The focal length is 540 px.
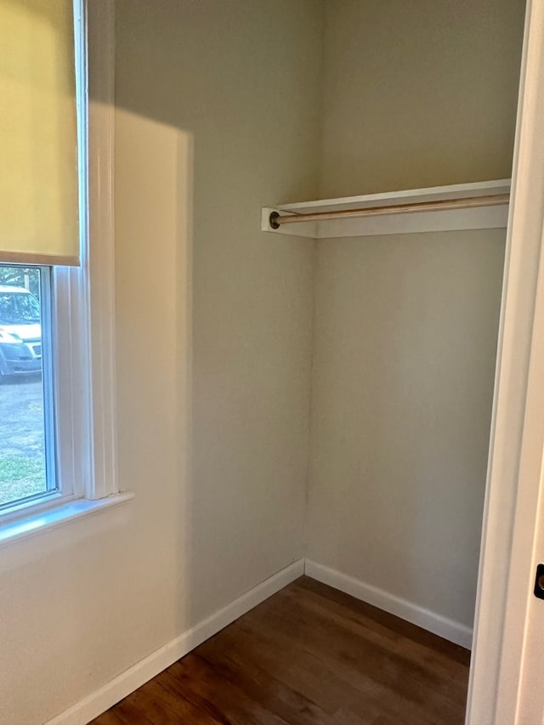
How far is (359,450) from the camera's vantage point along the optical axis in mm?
2314

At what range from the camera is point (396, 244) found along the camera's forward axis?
6.89ft

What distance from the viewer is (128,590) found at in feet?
5.84

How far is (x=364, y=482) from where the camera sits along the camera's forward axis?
2318 mm

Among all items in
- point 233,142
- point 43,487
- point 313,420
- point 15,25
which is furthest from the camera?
point 313,420

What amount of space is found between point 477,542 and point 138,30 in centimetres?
206

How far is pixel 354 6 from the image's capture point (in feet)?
6.96

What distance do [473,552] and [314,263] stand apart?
1328 millimetres

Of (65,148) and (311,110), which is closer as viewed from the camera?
(65,148)

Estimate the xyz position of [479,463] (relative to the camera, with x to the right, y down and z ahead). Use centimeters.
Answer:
(76, 37, 198)

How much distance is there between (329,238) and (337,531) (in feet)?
4.29

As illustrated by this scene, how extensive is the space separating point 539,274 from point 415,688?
1620mm

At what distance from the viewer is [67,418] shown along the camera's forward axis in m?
1.61

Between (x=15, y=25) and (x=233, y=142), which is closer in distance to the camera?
(x=15, y=25)

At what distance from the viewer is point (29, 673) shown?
153 cm

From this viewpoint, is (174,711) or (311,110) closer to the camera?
(174,711)

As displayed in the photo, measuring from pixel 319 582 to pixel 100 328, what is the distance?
1.62m

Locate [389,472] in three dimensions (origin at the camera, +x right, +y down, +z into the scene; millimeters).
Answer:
(489, 455, 2230)

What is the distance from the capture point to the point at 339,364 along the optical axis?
2.33 m

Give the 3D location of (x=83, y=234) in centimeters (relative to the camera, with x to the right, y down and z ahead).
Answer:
(-53, -36, 152)

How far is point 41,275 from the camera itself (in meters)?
1.50

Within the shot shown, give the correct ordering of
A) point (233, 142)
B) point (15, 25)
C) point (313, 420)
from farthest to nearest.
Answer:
point (313, 420)
point (233, 142)
point (15, 25)

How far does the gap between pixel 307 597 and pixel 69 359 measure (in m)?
1.52
